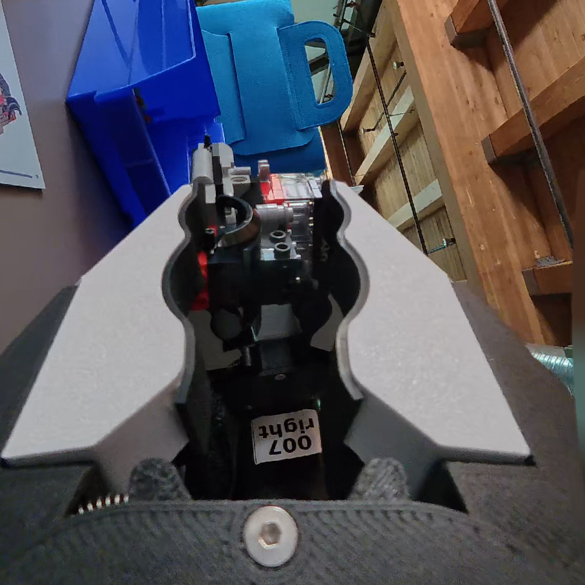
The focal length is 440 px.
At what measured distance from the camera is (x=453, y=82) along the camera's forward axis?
4066 mm

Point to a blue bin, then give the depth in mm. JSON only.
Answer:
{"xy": [140, 79], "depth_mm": 295}

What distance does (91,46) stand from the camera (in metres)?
0.36

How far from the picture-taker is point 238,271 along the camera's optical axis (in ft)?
0.42

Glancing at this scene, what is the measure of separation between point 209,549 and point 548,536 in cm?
4.1

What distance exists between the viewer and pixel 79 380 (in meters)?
0.07

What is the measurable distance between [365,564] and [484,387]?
1.40 inches

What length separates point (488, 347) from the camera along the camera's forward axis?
3.25 inches

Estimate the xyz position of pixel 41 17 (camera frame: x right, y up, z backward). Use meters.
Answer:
(-0.179, 0.197, -0.282)

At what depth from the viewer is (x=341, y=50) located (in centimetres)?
68.7

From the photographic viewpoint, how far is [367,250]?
0.10 metres

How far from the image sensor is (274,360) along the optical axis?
0.24 metres

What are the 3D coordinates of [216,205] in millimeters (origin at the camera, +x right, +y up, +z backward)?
(-24, 28, -132)

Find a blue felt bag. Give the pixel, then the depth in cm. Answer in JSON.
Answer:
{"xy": [265, 62], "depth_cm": 69.4}
